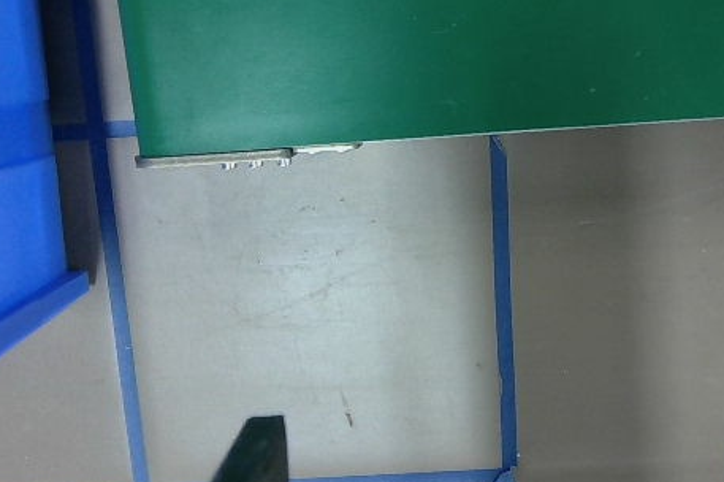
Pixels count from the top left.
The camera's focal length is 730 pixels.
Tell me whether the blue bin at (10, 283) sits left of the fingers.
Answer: Yes
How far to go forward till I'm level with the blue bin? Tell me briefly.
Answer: Approximately 220 millimeters.
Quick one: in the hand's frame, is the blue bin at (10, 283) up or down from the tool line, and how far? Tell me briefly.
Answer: Move 27 millimeters down.
